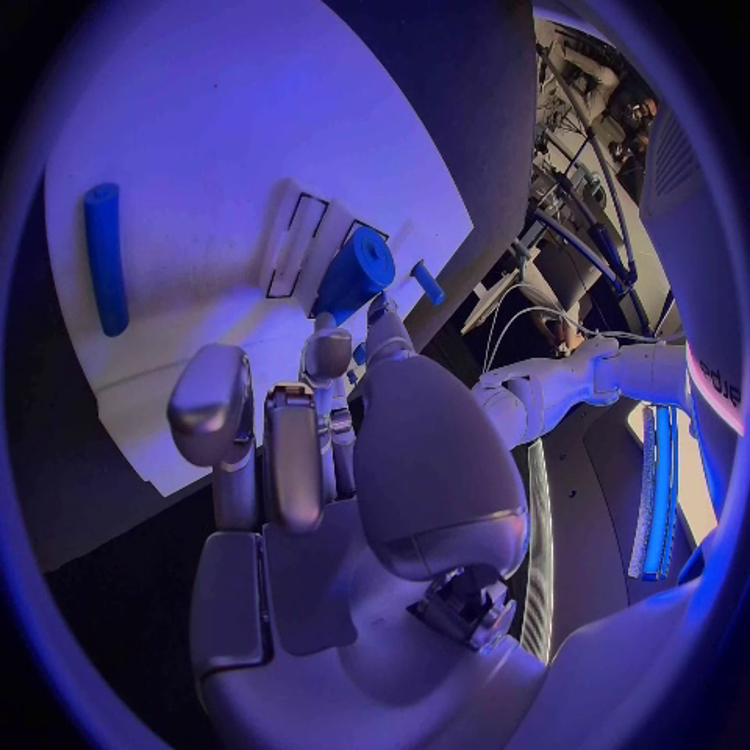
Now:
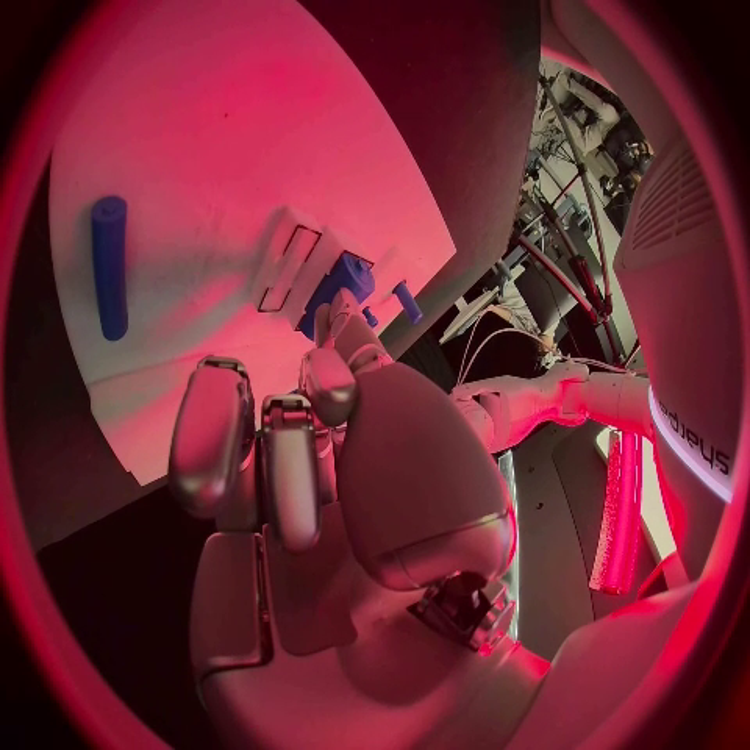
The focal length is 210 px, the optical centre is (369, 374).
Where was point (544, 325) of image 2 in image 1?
[568, 303]
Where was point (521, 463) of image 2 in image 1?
[551, 450]
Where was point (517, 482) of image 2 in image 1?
[549, 470]
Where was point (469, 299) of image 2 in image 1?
[488, 284]
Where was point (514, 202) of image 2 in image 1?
[528, 171]
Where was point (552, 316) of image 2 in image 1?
[576, 291]
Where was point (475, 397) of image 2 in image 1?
[505, 383]
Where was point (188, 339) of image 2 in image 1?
[196, 336]
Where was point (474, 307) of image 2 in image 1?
[493, 293]
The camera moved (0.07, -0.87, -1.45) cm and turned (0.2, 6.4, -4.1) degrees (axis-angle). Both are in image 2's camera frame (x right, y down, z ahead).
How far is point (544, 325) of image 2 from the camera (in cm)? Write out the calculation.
Match in image 1: (568, 303)
Lens distortion: too large to triangulate
Depth by eye ≈ 106.2 cm
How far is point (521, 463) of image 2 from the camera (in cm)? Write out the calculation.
Match in image 1: (551, 450)
Lens distortion: too large to triangulate
Depth by eye ≈ 244.6 cm
